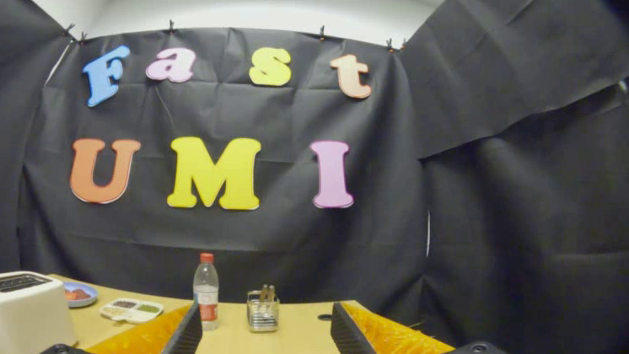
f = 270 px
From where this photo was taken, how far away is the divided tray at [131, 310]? I'd estimate 52.3 centimeters.
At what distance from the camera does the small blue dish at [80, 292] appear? Maybe 50.6 centimeters.
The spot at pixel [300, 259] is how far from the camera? It's roughly 102.1 centimeters from the lens.
